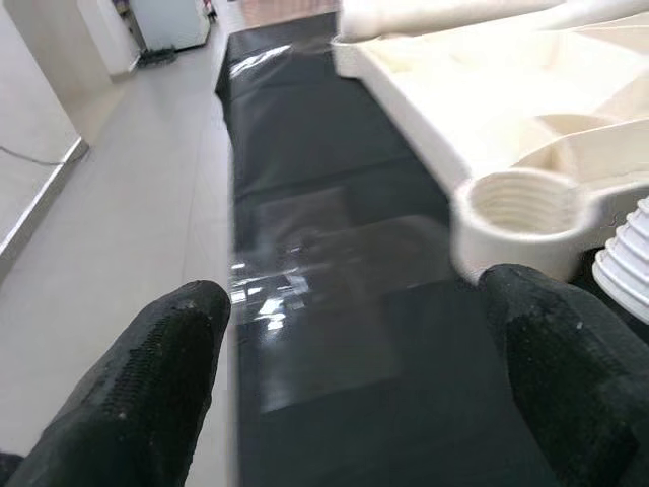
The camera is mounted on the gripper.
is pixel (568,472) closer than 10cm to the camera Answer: yes
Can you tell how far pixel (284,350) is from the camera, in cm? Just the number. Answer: 20.7
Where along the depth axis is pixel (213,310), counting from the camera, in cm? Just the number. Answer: 9.0
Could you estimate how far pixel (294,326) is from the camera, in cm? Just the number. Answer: 22.0
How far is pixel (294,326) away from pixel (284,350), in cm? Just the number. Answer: 1.6
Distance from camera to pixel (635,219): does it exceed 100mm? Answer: yes
